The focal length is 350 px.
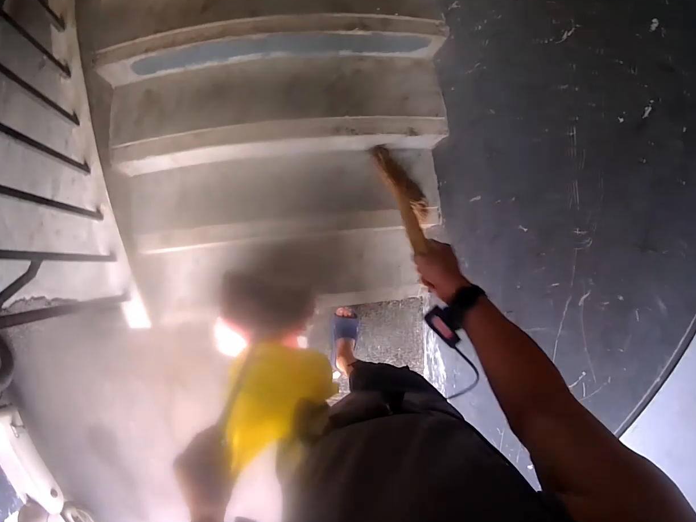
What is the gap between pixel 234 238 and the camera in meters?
1.102

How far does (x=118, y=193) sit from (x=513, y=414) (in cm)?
118.2

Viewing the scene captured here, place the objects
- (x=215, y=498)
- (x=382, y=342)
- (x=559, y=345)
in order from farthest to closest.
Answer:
(x=382, y=342)
(x=559, y=345)
(x=215, y=498)

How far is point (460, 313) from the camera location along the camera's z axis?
49.6cm

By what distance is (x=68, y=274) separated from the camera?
46.37 inches

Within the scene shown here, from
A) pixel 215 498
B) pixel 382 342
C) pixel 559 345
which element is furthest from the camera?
pixel 382 342

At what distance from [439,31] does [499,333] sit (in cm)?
85.1

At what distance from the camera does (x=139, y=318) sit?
1.112m

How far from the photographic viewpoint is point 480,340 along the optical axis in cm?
45.3

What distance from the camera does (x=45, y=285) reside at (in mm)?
1177

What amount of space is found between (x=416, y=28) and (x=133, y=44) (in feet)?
2.571

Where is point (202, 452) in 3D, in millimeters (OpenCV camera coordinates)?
(-170, 237, 355)

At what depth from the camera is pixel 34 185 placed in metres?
1.092

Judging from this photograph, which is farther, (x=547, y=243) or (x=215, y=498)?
(x=547, y=243)

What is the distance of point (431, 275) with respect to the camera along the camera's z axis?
0.562 m

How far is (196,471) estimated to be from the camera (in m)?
0.344

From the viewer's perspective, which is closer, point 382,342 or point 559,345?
point 559,345

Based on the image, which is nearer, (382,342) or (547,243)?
(547,243)

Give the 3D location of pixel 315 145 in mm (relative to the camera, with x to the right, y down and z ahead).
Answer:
(-90, -344, 999)

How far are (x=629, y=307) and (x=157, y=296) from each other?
1.348 metres

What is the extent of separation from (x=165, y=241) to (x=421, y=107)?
93.8 centimetres

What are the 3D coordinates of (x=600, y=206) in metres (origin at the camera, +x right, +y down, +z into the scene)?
(0.449, -0.094, 0.492)

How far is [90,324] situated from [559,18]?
67.14 inches
